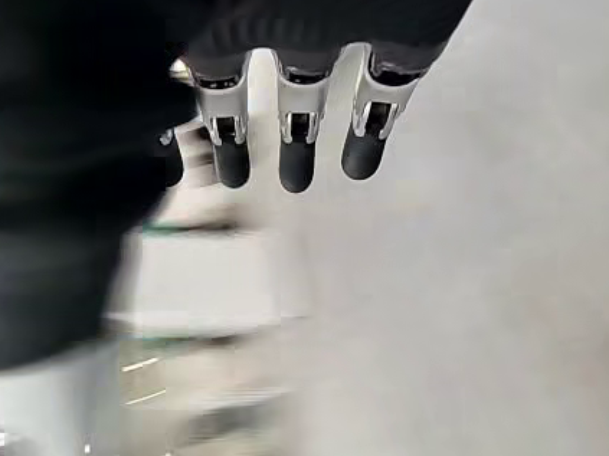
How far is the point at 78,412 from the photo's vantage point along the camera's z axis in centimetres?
9.7

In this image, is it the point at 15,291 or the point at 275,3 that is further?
the point at 275,3

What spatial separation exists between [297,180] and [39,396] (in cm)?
13.3

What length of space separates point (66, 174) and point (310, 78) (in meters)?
0.10

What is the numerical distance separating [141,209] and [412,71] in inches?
3.57

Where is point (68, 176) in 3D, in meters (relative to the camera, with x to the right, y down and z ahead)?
(-0.031, -0.007, 0.058)

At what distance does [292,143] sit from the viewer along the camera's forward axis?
0.609ft

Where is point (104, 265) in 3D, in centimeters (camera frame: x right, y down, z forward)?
(-3.3, 0.6, 7.2)

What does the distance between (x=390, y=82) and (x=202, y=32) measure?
0.286 ft

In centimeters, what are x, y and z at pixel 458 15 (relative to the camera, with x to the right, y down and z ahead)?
(3.1, -4.4, 10.6)

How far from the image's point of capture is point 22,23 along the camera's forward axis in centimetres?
4.8

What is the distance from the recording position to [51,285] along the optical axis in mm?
65

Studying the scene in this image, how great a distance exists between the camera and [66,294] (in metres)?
0.07

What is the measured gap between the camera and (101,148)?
2.36 inches

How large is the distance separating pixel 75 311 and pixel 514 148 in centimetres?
99.8

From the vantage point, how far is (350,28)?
10.4cm

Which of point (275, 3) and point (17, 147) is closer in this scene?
point (17, 147)

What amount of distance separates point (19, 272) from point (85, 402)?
0.166ft

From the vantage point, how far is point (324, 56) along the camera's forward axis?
11.3cm

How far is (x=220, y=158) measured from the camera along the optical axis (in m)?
0.18
